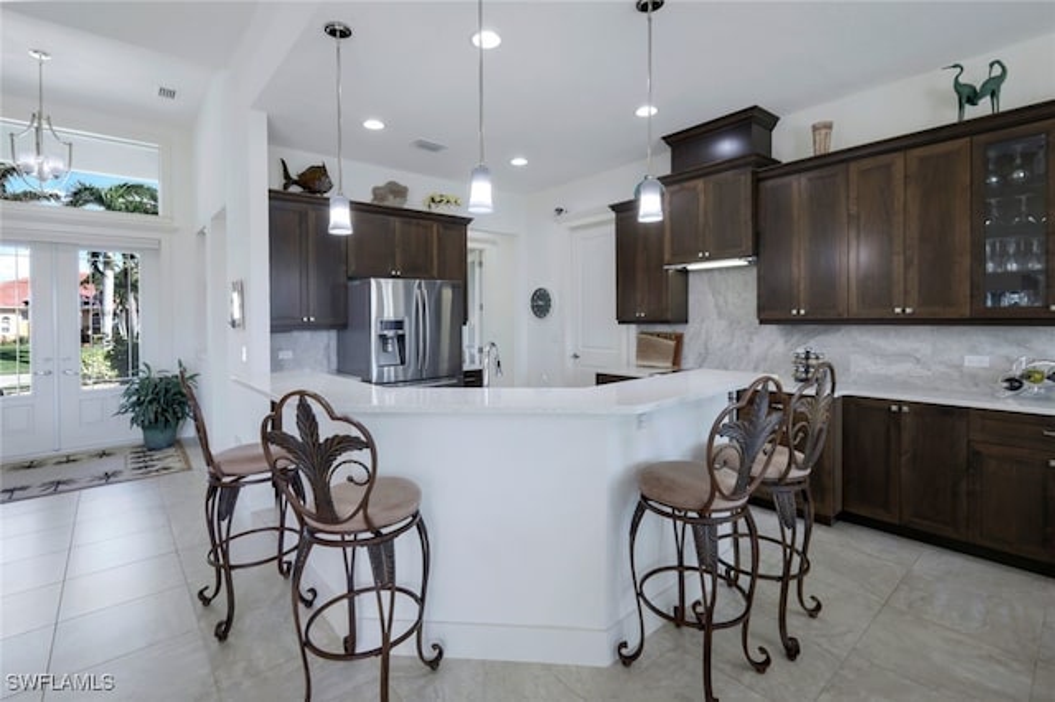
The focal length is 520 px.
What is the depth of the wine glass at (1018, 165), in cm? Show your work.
Edge pixels: (1020, 144), (1014, 181)
True size ≈ 20.5 cm
Apparent size = sqrt((1020 - 1014)^2 + (181 - 144)^2) = 37 px
Distance = focal length * true size / apparent size = 520 * 20.5 / 37 = 288.1 cm
